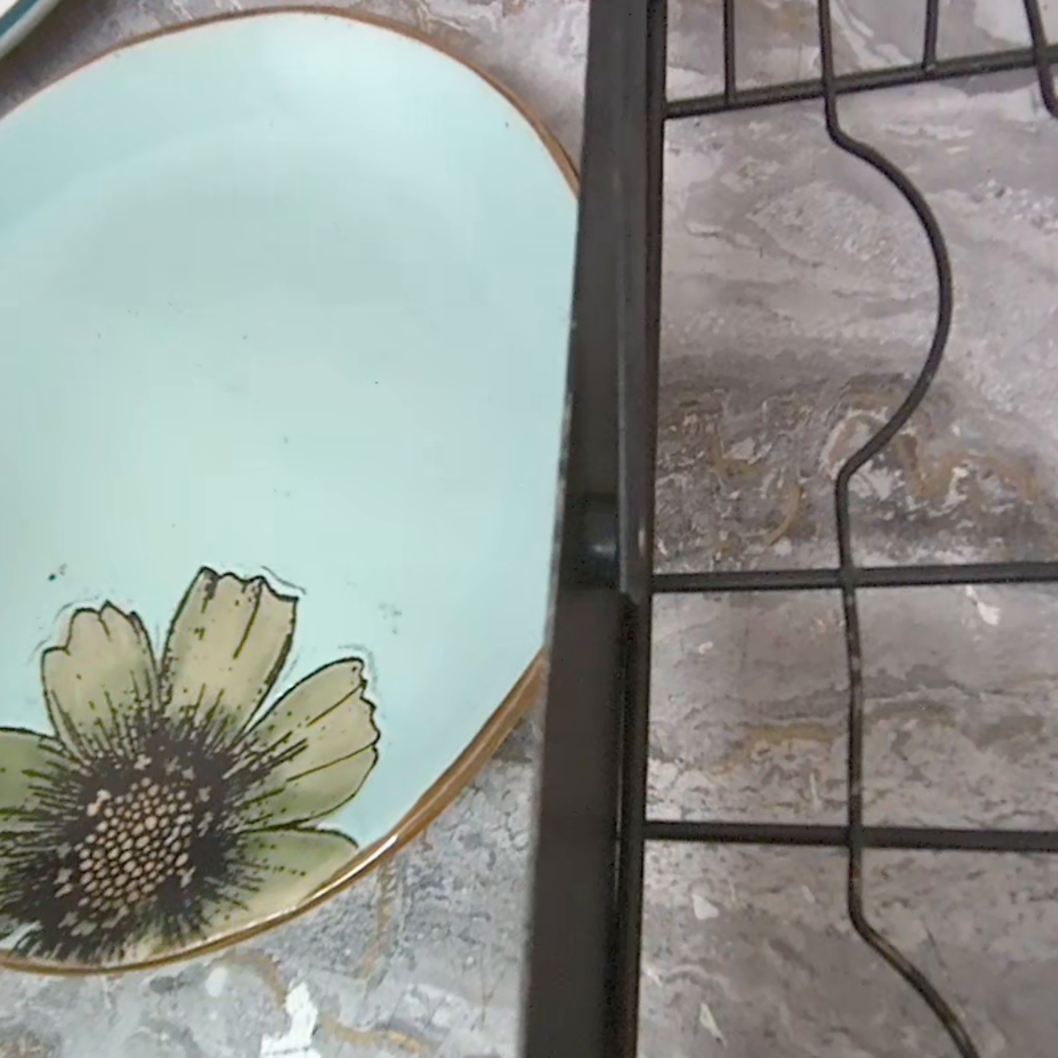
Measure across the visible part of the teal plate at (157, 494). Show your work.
Physical size ≈ 19.6 cm
Opposite edges: (129, 965), (182, 28)
Size in pixels = √((182 - 129)² + (965 - 28)²) = 938 px
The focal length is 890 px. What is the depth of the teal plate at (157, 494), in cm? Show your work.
Depth = focal length · physical size / size in pixels = 890 · 19.6 / 938 = 18.6 cm
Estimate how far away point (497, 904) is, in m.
0.164
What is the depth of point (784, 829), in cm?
15.4
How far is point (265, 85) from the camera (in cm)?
20.9
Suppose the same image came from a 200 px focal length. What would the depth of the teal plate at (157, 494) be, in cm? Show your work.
Depth = focal length · physical size / size in pixels = 200 · 19.6 / 938 = 4.2 cm
